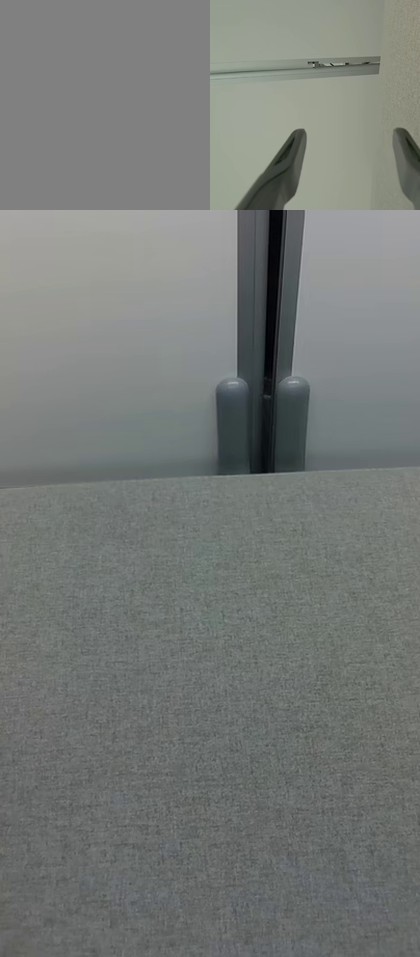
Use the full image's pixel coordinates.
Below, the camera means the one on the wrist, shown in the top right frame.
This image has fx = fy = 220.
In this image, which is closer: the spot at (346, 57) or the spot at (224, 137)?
The spot at (346, 57)
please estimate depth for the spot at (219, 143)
84.2 cm
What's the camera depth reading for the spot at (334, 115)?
78.6 cm
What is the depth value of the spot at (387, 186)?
33.1 cm
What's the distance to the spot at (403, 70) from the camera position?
25.9 cm
